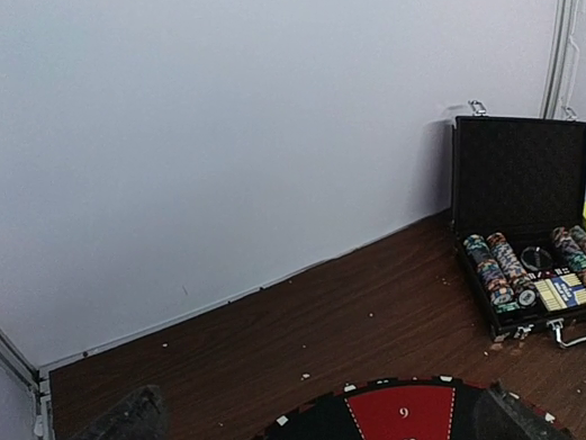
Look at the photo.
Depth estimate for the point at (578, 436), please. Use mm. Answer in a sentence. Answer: Relative to the camera, the point at (578, 436) sits at a depth of 327 millimetres.
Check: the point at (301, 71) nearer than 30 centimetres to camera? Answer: No
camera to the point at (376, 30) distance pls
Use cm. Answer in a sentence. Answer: The camera sees the point at (376, 30) at a depth of 48.1 centimetres.
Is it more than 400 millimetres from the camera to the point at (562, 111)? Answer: Yes
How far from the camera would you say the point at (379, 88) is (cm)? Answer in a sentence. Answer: Looking through the camera, the point at (379, 88) is about 53.3 centimetres away.
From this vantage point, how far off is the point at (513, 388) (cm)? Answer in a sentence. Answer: The point at (513, 388) sits 40.5 centimetres from the camera.
